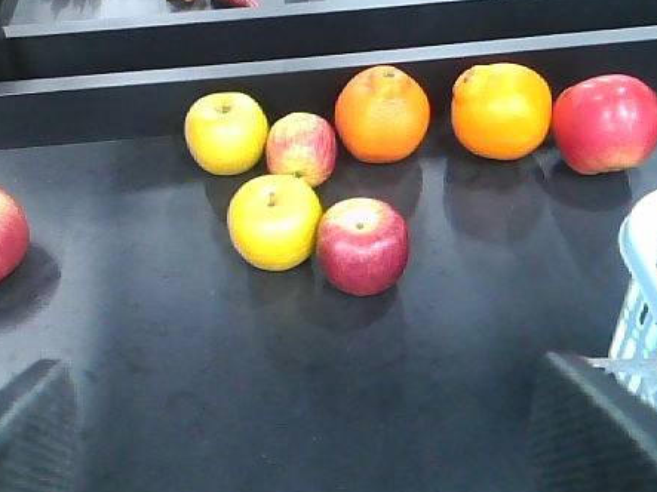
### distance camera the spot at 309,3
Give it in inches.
31.8

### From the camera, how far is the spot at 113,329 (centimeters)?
59.8

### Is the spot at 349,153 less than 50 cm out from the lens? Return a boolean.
False

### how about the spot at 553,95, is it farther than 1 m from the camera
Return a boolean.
False

